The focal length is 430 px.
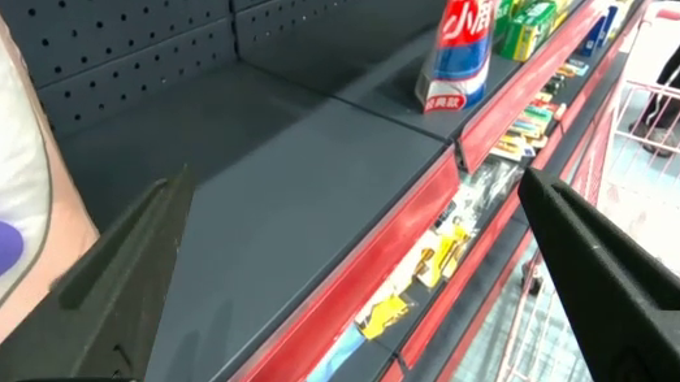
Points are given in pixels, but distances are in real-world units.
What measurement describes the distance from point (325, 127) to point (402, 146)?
82 mm

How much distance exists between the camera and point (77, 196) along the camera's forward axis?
10.65 inches

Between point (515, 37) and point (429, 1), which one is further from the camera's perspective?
point (429, 1)

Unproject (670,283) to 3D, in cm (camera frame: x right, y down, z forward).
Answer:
(6.5, 1.8, 8.6)

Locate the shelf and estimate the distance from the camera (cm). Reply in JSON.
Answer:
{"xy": [276, 179], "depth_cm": 38.1}

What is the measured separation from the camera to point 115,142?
17.02 inches

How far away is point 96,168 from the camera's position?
0.402m

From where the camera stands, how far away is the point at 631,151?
188.7cm

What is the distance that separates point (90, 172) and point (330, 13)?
460 mm

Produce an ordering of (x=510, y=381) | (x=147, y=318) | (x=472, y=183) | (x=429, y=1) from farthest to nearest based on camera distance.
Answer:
(x=510, y=381) > (x=472, y=183) > (x=429, y=1) > (x=147, y=318)

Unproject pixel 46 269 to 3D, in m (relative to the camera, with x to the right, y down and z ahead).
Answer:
(-0.182, 0.049, 0.256)

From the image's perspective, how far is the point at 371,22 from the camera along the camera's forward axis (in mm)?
655

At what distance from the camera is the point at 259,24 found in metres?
0.598

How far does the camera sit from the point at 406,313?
765 mm

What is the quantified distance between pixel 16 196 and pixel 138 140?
8.64 inches

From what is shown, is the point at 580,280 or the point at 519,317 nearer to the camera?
the point at 580,280

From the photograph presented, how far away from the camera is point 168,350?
262mm

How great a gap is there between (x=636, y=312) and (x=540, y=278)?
146.3 cm
